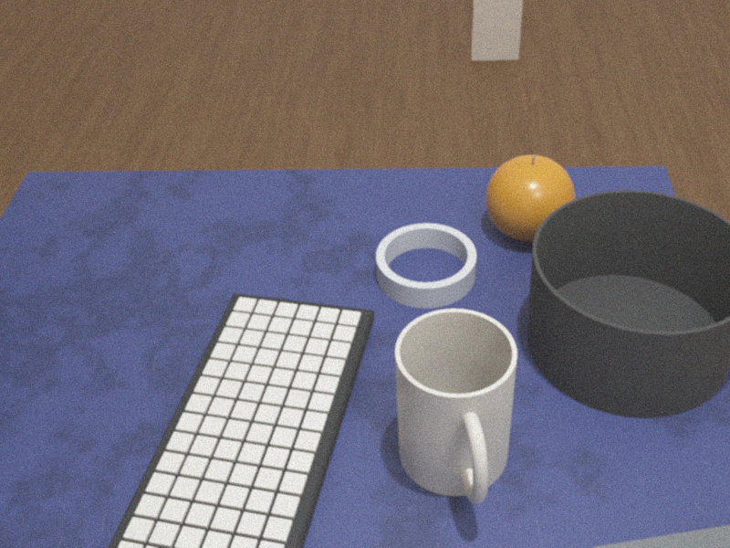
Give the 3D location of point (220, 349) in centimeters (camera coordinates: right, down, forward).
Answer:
(-12.1, 6.3, 73.0)

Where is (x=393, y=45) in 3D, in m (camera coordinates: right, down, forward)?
(0.092, -0.731, 2.792)

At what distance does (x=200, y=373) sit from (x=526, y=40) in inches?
90.75

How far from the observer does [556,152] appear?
2296mm

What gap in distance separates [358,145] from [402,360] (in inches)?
71.02

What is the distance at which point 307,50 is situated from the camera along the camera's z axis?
9.166 ft

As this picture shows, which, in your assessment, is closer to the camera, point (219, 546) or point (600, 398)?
point (219, 546)

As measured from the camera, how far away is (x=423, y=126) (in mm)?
2425

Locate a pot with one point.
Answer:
(636, 286)

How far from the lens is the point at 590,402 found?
681 millimetres

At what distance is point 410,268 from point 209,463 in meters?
0.275

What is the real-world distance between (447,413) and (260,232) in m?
0.365

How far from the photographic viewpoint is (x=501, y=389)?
0.570 meters

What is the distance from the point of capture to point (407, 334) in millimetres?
608

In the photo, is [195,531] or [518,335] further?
[518,335]

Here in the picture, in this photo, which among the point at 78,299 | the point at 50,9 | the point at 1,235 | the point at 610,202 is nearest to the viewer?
the point at 610,202

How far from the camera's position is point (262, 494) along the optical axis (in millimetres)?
621

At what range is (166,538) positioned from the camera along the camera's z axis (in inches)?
23.55
